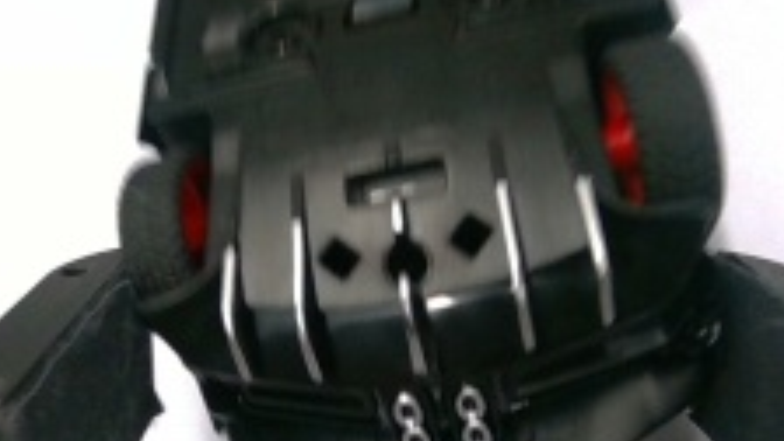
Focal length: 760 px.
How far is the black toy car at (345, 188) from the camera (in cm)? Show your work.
Physical span ≈ 6.1 cm
Endpoints: (124, 232), (708, 118)
Span in the image = √((708 − 124)² + (232 − 118)²) = 595 px
Distance from the camera = focal length × physical span ÷ span in the image = 760 × 6.1 ÷ 595 = 7.8 cm
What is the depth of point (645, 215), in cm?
7.2
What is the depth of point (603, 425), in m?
0.08
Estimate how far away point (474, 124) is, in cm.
7.7
